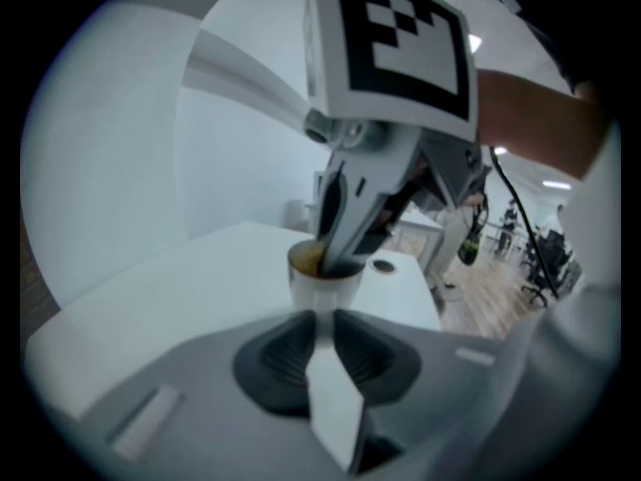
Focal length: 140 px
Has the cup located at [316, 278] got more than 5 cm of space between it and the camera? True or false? true
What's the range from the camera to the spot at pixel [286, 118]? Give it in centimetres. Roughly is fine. 80 cm
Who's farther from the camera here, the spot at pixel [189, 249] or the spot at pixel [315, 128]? the spot at pixel [189, 249]
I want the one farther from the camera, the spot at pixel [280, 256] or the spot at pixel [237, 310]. the spot at pixel [280, 256]
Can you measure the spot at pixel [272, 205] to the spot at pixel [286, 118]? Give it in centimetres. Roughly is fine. 64 cm
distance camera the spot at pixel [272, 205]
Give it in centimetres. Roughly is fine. 92 cm
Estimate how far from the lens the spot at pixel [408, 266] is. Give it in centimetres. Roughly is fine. 30 cm
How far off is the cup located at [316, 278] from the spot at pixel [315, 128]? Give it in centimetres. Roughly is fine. 12 cm
